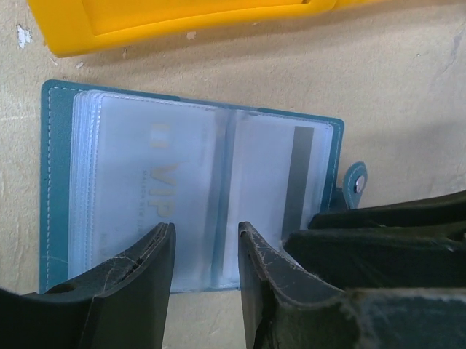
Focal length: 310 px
Please estimate how far the card holder seen at <199, 182> lies ahead of the gripper tips along its pointing axis.
0.026 m
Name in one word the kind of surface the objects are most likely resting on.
Table
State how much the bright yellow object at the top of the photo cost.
The photo doesn't show the price of the yellow object, so I can't tell.
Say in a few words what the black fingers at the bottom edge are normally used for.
Gripping and picking up objects
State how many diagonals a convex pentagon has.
A convex pentagon has five diagonals.
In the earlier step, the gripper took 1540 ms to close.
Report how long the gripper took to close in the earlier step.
The gripper took 1540 ms to close.
